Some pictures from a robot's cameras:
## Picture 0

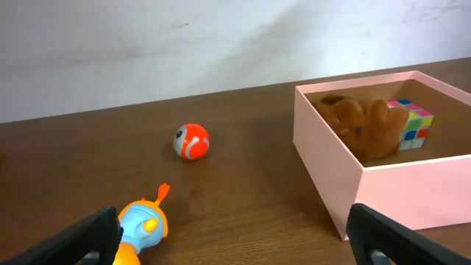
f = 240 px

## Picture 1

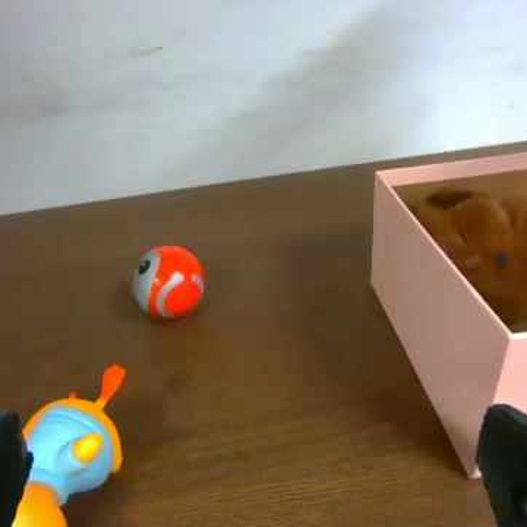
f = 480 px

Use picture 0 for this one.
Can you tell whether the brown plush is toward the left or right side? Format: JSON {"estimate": "right"}
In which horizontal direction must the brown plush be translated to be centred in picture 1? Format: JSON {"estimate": "left"}
